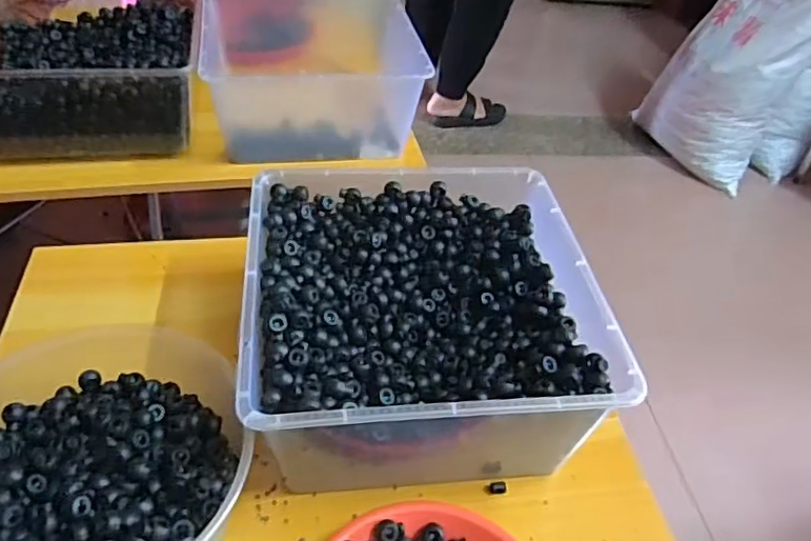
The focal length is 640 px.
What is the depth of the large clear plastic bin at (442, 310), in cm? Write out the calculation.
Opposite edges: (237, 384), (647, 384)
True size ≈ 38.5 cm
Size in the image = 647 - 237 = 410 px
Distance from the camera = focal length * true size / size in the image = 640 * 38.5 / 410 = 60.1 cm
